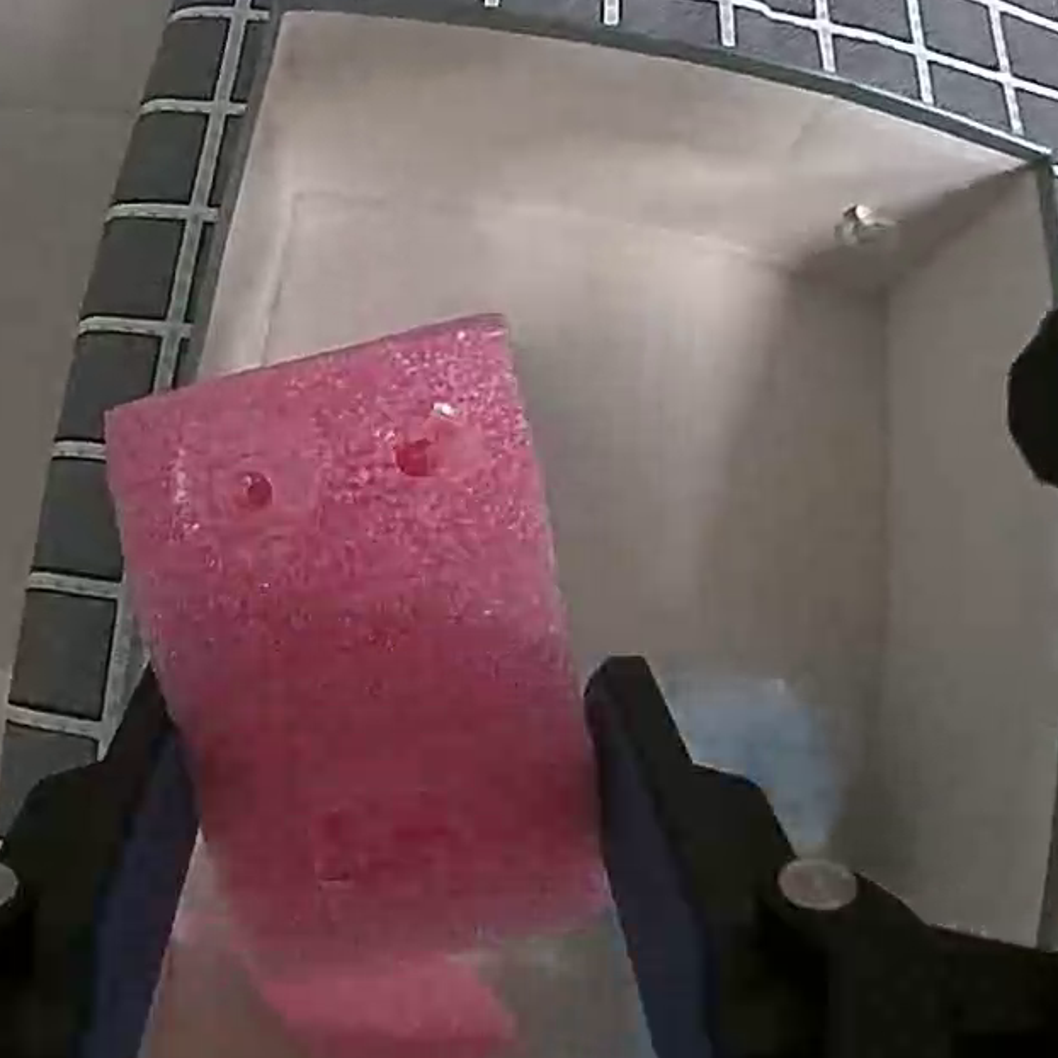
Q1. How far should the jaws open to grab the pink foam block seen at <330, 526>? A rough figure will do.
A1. Best guess: 4 cm.

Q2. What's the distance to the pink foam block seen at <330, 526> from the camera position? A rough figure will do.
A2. I'd say 10 cm.

